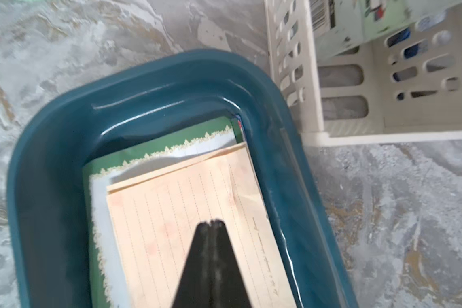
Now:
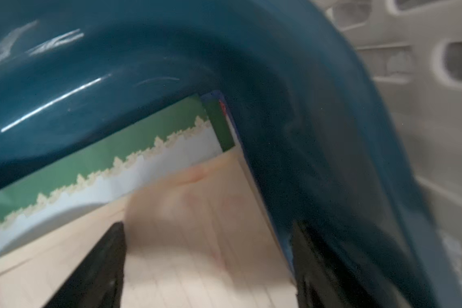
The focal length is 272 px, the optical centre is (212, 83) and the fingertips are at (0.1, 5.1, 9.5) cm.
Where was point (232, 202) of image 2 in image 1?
[241, 169]
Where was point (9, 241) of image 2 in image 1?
[131, 172]
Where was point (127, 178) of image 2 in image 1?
[190, 150]
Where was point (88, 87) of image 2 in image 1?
[172, 105]
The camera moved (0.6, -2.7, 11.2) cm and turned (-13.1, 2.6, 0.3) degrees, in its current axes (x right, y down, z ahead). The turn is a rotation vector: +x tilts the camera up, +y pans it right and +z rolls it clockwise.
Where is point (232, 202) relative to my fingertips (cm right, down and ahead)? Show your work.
In image 1: (241, 169)
Lens distortion: small
Without the rotation = (241, 169) rotated by (13.1, -2.6, -0.3) degrees = (228, 104)
Shift in y = 104 − 202 = -98 px
Pixels from centre = 104 − 83 = 21 px
Depth = (focal length × move down − pixels from centre × move ahead) / shift = (272 × (-2.7) − 21 × 11.2) / (-98) = (-734.4 − 235.2) / (-98) = -969.6 / (-98) = 9.9 cm
Right of the camera ≈ 0.7 cm
Down from the camera ≈ 4.0 cm
Offset = (right, down, depth) − fingertips = (0.7, 4.0, 9.9) − (0.1, 5.1, 9.5) = (0.6, -1.1, 0.4) cm
Between the fingers? maybe
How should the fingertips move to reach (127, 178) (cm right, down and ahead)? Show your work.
In image 1: (190, 150)
Lens distortion: small
Without the rotation = (190, 150) rotated by (13.1, -2.6, -0.3) degrees = (178, 87)
Shift in y = 87 − 178 = -91 px
Pixels from centre = 87 − 83 = 4 px
Depth = (focal length × move down − pixels from centre × move ahead) / shift = (272 × (-2.7) − 4 × 11.2) / (-91) = (-734.4 − 44.8) / (-91) = -779.2 / (-91) = 8.6 cm
Right of the camera ≈ -2.7 cm
Down from the camera ≈ 2.8 cm
Offset = (right, down, depth) − fingertips = (-2.7, 2.8, 8.6) − (0.1, 5.1, 9.5) = (-2.8, -2.3, -0.9) cm
Between the fingers? no
